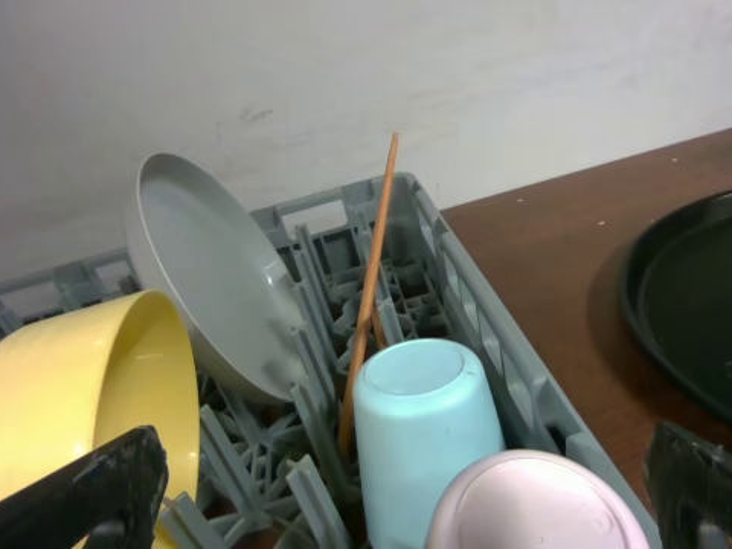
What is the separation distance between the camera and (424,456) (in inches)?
7.34

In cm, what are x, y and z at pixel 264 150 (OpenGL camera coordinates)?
(-11.5, 14.3, -58.0)

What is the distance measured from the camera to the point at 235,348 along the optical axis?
12.21 inches

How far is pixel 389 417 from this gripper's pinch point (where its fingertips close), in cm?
9.7

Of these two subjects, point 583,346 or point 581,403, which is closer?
point 581,403

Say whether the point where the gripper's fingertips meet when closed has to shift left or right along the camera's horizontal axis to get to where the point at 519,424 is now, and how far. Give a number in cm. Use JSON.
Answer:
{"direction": "right", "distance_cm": 6.3}

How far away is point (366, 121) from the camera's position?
0.577 meters

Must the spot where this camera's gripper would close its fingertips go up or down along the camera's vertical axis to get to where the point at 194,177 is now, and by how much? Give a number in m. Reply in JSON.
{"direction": "up", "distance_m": 0.104}

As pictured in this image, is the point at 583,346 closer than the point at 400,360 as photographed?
No

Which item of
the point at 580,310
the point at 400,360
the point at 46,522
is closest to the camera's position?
the point at 46,522

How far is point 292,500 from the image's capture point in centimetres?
28.7

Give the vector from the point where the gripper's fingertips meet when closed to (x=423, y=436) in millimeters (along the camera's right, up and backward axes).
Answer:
(15, -28, -91)

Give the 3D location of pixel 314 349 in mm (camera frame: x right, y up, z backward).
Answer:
(-31, -47, -310)

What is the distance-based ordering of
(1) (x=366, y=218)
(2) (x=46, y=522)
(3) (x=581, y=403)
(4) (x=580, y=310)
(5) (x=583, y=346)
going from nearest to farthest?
(2) (x=46, y=522), (3) (x=581, y=403), (5) (x=583, y=346), (4) (x=580, y=310), (1) (x=366, y=218)

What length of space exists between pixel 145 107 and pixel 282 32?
167mm

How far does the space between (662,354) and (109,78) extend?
57.3 centimetres

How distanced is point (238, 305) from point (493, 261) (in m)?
0.256

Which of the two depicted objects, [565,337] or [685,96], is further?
[685,96]

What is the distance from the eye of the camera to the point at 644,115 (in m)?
0.608

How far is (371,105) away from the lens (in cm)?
57.0

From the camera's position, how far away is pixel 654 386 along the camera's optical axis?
301 millimetres

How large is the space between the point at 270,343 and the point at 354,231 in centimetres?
17.9

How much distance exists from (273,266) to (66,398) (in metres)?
0.257

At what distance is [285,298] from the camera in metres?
0.413

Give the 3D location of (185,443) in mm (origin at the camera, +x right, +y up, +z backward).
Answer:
(-91, -85, -258)

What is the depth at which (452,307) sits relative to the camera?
13.09 inches
